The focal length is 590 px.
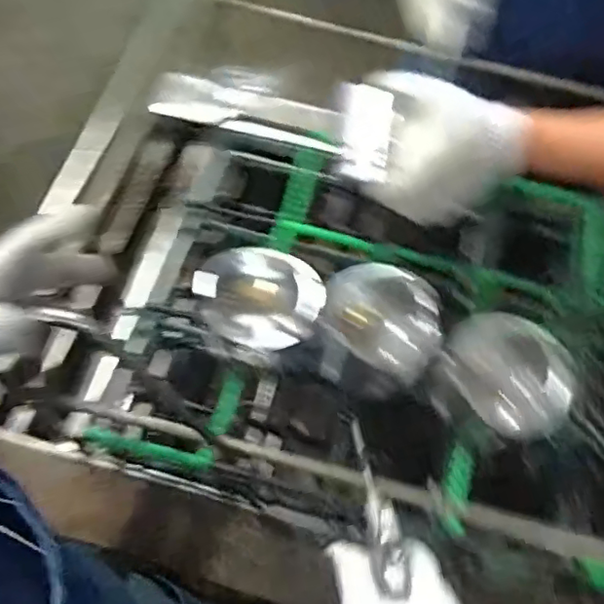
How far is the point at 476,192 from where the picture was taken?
594 millimetres

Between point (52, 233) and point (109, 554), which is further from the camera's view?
point (109, 554)

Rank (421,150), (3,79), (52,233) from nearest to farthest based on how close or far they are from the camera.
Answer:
(52,233), (421,150), (3,79)

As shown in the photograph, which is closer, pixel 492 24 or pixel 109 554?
pixel 109 554

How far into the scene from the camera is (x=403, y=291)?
628 millimetres

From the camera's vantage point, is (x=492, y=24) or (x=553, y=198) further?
(x=553, y=198)

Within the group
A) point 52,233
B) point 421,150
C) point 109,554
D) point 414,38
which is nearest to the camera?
point 52,233

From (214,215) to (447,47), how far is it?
353 mm

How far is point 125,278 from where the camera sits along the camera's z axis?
0.73 metres

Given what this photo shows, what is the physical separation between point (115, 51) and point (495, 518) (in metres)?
2.35

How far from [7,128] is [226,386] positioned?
2.00 metres

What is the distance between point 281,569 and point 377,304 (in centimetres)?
29.9

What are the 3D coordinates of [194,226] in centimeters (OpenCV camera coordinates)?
(-14.4, -10.1, 79.2)

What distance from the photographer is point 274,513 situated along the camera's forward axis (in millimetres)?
667

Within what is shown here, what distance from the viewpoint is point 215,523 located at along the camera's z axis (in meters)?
0.66

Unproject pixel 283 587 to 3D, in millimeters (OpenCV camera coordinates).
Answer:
(-19, 296, 611)

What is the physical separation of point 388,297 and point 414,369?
81 millimetres

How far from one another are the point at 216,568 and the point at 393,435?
266 millimetres

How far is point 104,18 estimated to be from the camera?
2219 mm

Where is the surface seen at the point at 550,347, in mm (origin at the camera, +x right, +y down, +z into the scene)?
(259, 47, 614)

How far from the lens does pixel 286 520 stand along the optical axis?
0.66 meters

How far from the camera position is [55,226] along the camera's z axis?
0.46m

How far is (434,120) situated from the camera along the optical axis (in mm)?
598
